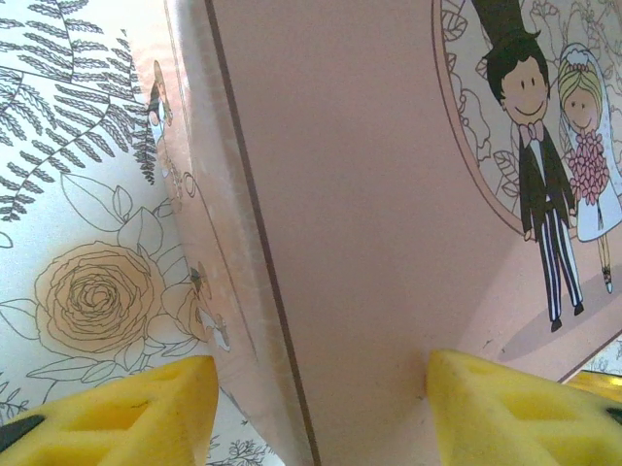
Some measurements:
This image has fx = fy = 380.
Question: What's the depth to the pink box at (360, 194)?
Answer: 3.3 inches.

Question: What's the depth to the surface at (392, 449)?
Answer: 3.5 inches.

Question: What's the depth to the surface at (311, 42)?
Answer: 3.1 inches.

Question: What's the depth to the surface at (114, 174)?
Answer: 5.4 inches.

Question: What's the depth to the surface at (504, 304)?
Answer: 4.3 inches.

